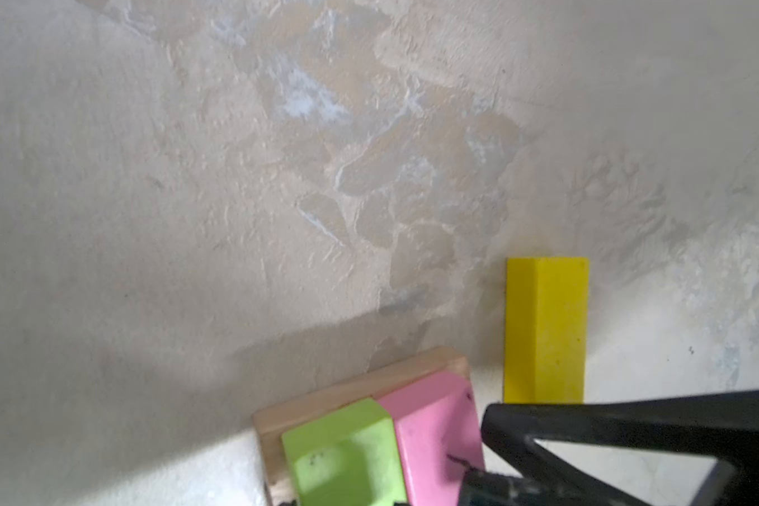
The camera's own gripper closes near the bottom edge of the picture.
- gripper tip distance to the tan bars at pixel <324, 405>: 2.7 centimeters
